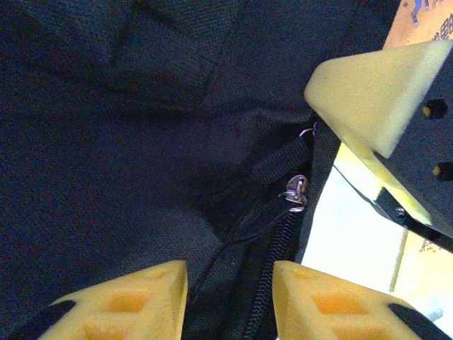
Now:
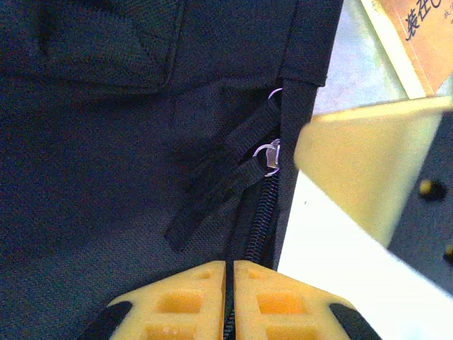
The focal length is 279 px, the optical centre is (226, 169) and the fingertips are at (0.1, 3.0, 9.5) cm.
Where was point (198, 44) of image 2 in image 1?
[242, 71]
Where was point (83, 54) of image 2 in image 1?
[136, 66]
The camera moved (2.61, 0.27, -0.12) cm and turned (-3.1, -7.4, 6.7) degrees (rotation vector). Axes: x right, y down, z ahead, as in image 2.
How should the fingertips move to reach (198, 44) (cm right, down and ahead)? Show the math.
Match in image 1: (242, 71)
Lens distortion: small
Without the rotation = (242, 71) rotated by (3.1, 7.4, -6.7) degrees = (266, 49)
Disparity in x = 266 − 198 = 68 px
Pixels from centre = 266 − 226 = 40 px
Depth = (focal length × move right − pixels from centre × move ahead) / disparity = (279 × 2.61 − 40 × (-0.12)) / 68 = (728.19 − (-4.8)) / 68 = 732.99 / 68 = 10.8 cm
Right of the camera = (x − centre x) × depth / focal length = (198 − 226) × 10.8 / 279 = -1.1 cm
Down from the camera = (y − centre y) × depth / focal length = (44 − 169) × 10.8 / 279 = -4.8 cm
Offset = (right, down, depth) − fingertips = (-1.1, -4.8, 10.8) − (0.1, 3.0, 9.5) = (-1.2, -7.8, 1.3) cm
Between the fingers? no
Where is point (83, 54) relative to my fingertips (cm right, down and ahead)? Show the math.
Match in image 1: (136, 66)
Lens distortion: small
Without the rotation = (136, 66) rotated by (3.1, 7.4, -6.7) degrees = (161, 62)
Disparity in x = 161 − 83 = 78 px
Pixels from centre = 161 − 226 = -65 px
Depth = (focal length × move right − pixels from centre × move ahead) / disparity = (279 × 2.61 − (-65) × (-0.12)) / 78 = (728.19 − 7.8) / 78 = 720.39 / 78 = 9.2 cm
Right of the camera = (x − centre x) × depth / focal length = (83 − 226) × 9.2 / 279 = -4.7 cm
Down from the camera = (y − centre y) × depth / focal length = (54 − 169) × 9.2 / 279 = -3.8 cm
Offset = (right, down, depth) − fingertips = (-4.7, -3.8, 9.2) − (0.1, 3.0, 9.5) = (-4.8, -6.8, -0.3) cm
Between the fingers? no
